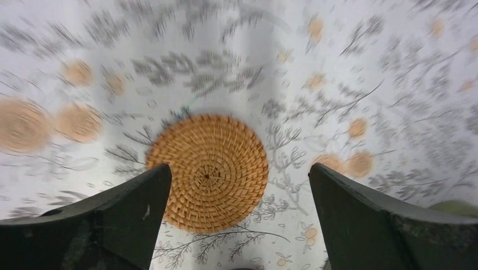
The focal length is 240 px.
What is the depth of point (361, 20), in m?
0.23
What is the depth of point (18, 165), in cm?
18.1
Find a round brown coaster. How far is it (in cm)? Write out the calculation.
Location: (209, 148)
Edges: (191, 118), (229, 226)
Apparent size = √((229 − 191)² + (226 − 118)²) = 114 px
Real size ≈ 10.6 cm
Depth = focal length × real size ÷ apparent size = 240 × 10.6 ÷ 114 = 22.3 cm
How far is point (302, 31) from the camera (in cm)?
21.6
